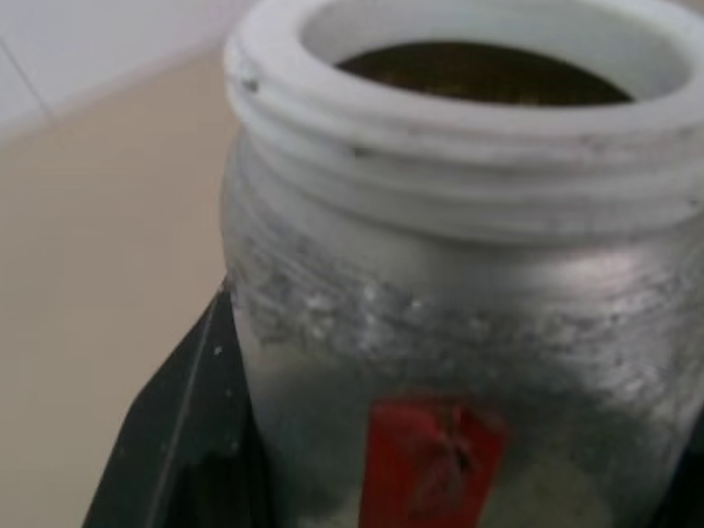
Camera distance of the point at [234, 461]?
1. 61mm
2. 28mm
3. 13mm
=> 1
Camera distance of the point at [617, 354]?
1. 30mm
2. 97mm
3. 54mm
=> 3
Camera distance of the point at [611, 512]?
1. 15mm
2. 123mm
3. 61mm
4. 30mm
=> 3
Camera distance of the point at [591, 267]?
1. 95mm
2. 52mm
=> 2
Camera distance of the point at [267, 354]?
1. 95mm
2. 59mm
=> 2
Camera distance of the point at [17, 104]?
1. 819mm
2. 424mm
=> 2
